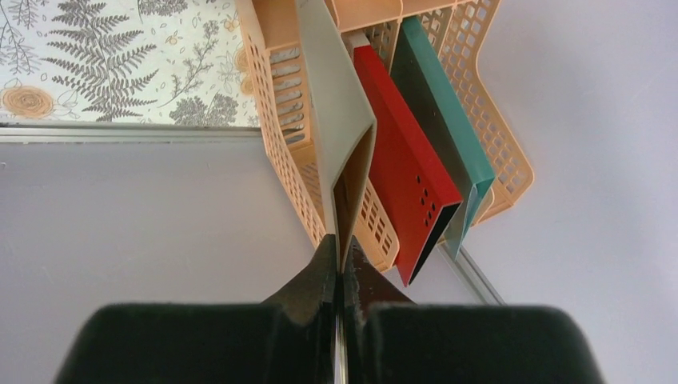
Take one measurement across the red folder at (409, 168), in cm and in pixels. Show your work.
Physical size ≈ 21.2 cm
Opposite edges: (376, 54), (433, 246)
Size in pixels = √((433 − 376)² + (246 − 54)²) = 200 px
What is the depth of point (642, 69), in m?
0.42
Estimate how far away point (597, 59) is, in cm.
45.9
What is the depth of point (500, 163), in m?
0.56
